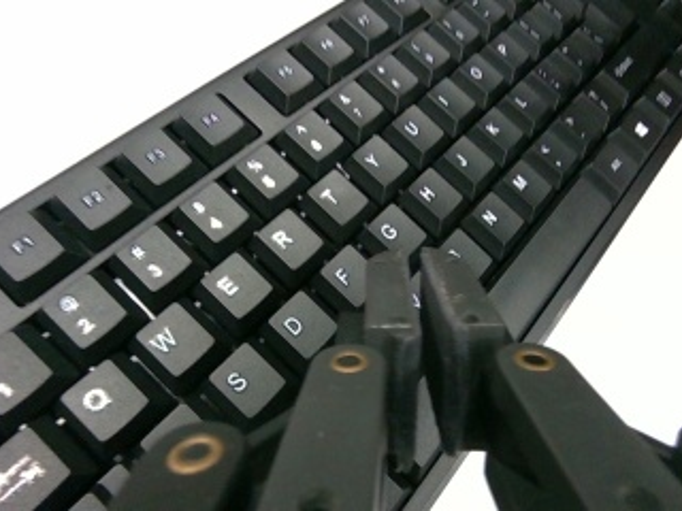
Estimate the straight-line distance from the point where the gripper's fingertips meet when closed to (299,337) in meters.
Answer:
0.031

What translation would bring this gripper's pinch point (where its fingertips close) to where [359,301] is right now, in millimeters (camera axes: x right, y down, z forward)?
(-13, 5, 10)

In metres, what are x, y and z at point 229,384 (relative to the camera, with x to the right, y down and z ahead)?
(-0.026, 0.030, 0.110)

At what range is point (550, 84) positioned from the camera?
166 mm

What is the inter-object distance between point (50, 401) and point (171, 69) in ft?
0.377

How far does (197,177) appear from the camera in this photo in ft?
0.425

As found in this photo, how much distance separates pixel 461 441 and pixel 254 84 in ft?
0.391

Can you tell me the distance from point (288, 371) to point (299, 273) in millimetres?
25

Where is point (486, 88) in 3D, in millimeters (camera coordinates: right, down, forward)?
(51, -59, 159)

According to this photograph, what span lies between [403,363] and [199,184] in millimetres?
84

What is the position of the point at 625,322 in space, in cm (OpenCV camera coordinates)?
(10.1, 2.4, 15.7)

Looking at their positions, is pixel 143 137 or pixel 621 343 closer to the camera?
pixel 143 137

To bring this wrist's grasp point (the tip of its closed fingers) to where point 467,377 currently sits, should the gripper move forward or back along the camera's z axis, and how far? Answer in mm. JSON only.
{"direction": "back", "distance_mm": 41}

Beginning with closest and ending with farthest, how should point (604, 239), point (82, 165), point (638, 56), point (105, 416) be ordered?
point (105, 416), point (82, 165), point (604, 239), point (638, 56)

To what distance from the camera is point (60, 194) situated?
118 millimetres

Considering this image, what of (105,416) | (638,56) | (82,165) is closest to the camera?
(105,416)

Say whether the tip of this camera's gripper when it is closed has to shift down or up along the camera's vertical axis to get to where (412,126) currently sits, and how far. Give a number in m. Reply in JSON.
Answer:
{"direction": "up", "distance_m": 0.049}

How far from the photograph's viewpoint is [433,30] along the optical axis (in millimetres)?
164

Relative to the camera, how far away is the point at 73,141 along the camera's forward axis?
0.491 ft

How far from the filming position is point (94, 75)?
160 mm

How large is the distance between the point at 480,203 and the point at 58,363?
4.67 inches

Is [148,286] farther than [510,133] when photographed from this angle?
No

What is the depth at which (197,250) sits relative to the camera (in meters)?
0.124

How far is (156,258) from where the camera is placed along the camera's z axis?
0.384 feet

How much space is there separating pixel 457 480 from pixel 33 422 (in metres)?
0.104

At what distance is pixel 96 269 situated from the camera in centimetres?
11.7

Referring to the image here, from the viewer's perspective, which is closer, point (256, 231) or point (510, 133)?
point (256, 231)
